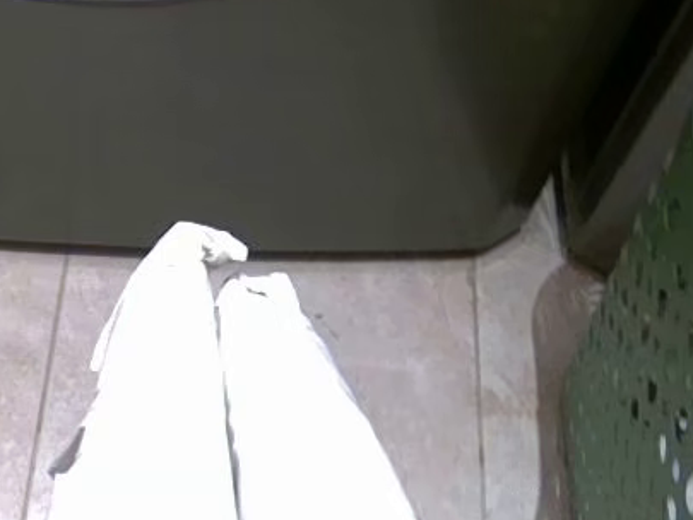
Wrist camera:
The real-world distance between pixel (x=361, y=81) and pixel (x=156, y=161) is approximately 0.16 m.
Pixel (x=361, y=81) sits 0.76 m from the camera.
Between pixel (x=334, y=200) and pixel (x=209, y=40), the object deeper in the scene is pixel (x=334, y=200).
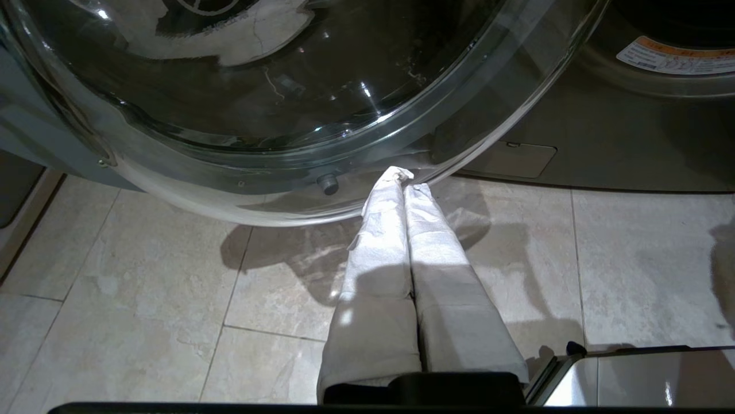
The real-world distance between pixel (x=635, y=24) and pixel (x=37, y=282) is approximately 1.16 m.
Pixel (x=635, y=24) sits 0.51 m from the camera.
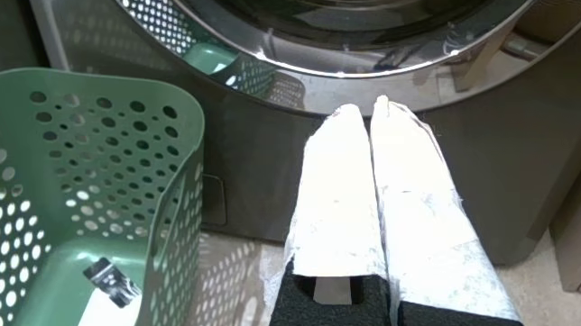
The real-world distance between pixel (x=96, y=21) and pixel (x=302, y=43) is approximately 0.23 m.
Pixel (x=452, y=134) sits 0.68 m from the camera.
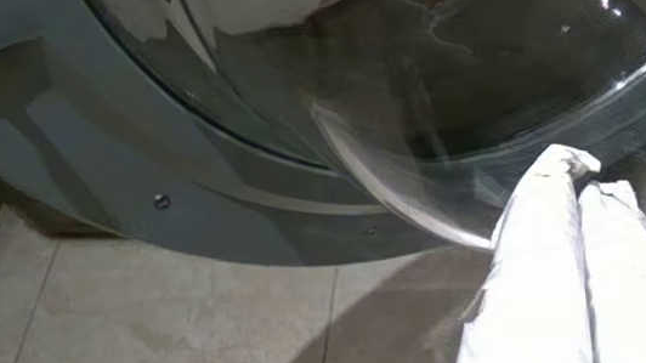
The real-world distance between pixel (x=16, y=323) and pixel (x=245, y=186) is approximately 0.66 m.
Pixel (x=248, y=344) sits 0.88 m from the camera.
